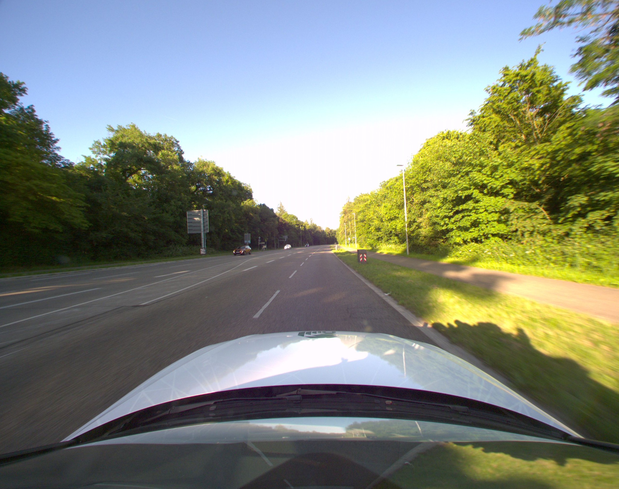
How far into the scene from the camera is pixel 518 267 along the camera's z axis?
31.6 feet

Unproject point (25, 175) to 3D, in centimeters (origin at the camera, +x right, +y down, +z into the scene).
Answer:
(-1901, -441, 1526)

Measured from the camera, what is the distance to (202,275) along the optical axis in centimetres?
1222

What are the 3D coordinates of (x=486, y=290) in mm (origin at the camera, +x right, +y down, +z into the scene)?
(4912, 1334, 6574)

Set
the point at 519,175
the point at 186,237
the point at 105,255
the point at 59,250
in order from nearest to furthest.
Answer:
1. the point at 519,175
2. the point at 59,250
3. the point at 105,255
4. the point at 186,237

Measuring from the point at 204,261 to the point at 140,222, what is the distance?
28.2 ft

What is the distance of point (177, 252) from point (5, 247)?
644 inches

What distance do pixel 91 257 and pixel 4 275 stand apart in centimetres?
979

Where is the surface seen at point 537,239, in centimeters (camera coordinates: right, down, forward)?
(1008, -15, 1043)

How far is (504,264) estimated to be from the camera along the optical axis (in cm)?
1081

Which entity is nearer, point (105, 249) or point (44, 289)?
point (44, 289)

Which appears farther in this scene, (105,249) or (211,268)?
(105,249)

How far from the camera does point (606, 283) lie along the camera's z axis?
6.33 meters

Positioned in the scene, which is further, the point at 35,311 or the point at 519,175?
the point at 519,175

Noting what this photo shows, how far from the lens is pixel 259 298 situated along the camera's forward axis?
6.71 meters

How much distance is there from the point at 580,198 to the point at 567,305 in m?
6.99

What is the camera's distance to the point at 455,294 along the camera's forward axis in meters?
6.06

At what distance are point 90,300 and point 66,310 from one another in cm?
125

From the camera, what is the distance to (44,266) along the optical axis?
59.1 ft

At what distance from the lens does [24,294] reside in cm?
828

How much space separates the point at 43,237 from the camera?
1783 centimetres

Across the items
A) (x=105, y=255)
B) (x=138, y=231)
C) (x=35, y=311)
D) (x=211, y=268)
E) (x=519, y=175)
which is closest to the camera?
(x=35, y=311)

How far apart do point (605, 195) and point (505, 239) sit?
6.17 metres
